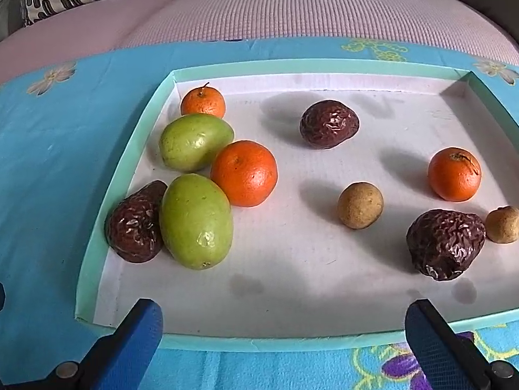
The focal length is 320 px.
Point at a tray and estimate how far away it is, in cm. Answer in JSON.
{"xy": [299, 280], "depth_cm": 16.0}
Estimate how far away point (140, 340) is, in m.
0.087
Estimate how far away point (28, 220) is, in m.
0.189
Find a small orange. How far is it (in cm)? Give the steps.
Pixel: (244, 169)
Edge pixels: (225, 147), (267, 197)
Apparent size = sqrt((267 - 225)**2 + (197 - 147)**2) = 65 px
Real size ~ 3.6 cm
Depth = focal length * real size / apparent size = 320 * 3.6 / 65 = 17.7 cm
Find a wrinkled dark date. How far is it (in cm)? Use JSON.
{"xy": [132, 228], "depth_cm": 15.0}
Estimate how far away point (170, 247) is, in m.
0.147
